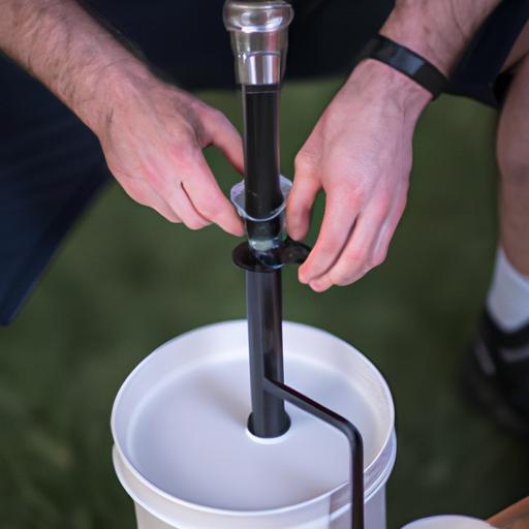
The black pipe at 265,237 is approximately 2.8 cm in width.
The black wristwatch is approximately 2.1 cm in width.
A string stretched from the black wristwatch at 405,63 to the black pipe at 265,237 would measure 21.8 cm.
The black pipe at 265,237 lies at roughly 98.9 cm from the camera.
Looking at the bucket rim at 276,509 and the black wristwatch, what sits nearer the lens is the bucket rim.
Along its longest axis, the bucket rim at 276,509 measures 22.3 cm.
